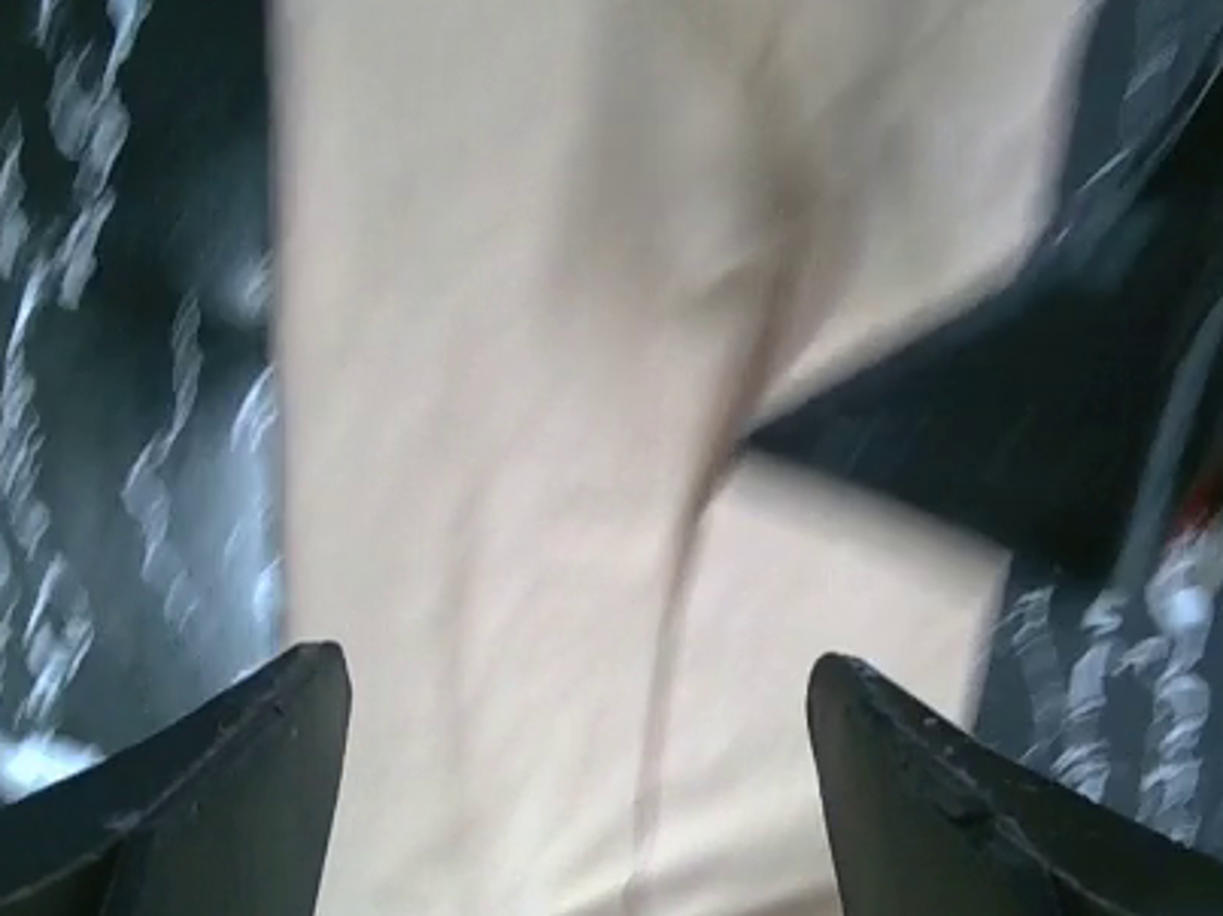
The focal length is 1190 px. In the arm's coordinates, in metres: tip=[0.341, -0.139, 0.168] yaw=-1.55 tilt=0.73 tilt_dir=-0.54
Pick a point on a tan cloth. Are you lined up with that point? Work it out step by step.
Tan cloth: at (672, 74)
Going straight down, the gripper lands at: (301, 447)
Gap right in the image ~ 0.097 m
Gap up in the image ~ 0.090 m
Image right, in the arm's axes = (cos(yaw), sin(yaw)) = (cos(-1.55), sin(-1.55)) = (0.021, -1.000)
Image up, in the arm's axes = (-sin(yaw), cos(yaw)) = (1.000, 0.021)
Move = gap right * image right + gap up * image up = 0.097 * (0.021, -1.000) + 0.090 * (1.000, 0.021) = (0.092, -0.095) m
Target = tip + move = (0.341, -0.139) + (0.092, -0.095) = (0.433, -0.234) m
Distance to move = sqrt(0.092**2 + (-0.095)**2) = 0.132 m
Lined up (within 0.02 m)? 0.132 >= 0.02, so no
